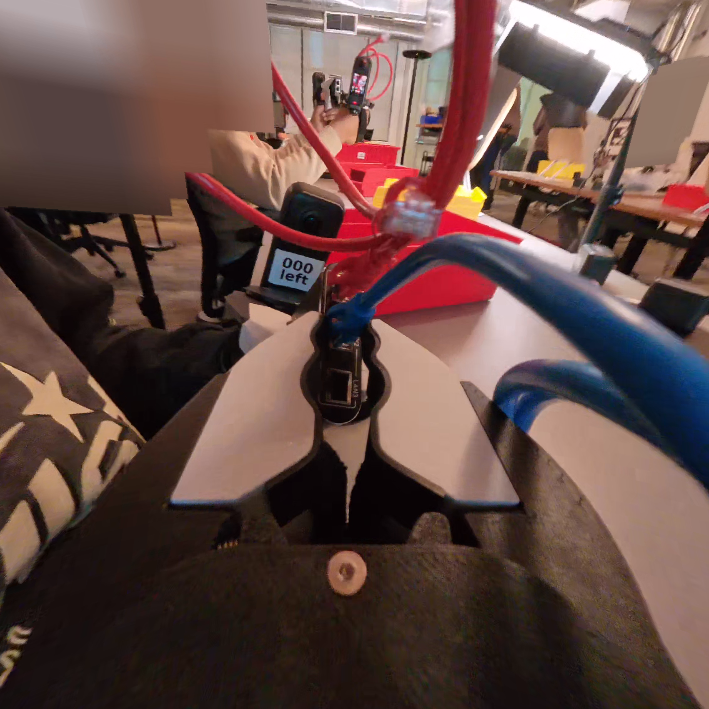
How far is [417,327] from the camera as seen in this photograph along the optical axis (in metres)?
0.459

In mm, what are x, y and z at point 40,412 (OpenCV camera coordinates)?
(-177, 32, 186)

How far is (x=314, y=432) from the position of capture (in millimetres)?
78

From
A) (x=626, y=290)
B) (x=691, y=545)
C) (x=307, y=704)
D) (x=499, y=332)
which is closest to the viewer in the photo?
(x=307, y=704)

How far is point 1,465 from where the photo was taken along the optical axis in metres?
0.156

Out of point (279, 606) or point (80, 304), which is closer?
point (279, 606)

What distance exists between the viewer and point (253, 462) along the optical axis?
7.1 cm

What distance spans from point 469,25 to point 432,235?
0.141 feet

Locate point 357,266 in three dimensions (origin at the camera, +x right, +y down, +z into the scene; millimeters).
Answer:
(1, -36, 133)

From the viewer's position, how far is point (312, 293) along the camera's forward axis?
157mm

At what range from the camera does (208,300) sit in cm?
112.5

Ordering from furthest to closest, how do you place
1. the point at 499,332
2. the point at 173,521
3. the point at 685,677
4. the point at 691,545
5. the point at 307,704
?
the point at 499,332
the point at 691,545
the point at 685,677
the point at 173,521
the point at 307,704

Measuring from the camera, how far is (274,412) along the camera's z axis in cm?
8.3

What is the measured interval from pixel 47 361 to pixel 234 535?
0.229 m

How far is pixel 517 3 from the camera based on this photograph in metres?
0.642

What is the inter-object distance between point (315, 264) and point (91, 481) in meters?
0.205

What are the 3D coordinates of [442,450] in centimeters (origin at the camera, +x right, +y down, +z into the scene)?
(1.9, 2.1, 7.5)

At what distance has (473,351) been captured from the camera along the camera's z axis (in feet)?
1.380

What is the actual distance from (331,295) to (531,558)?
0.120 m

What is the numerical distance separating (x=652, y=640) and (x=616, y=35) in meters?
0.910

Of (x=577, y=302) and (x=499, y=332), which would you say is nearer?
(x=577, y=302)

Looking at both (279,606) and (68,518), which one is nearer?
(279,606)

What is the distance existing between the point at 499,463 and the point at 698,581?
26.5 cm
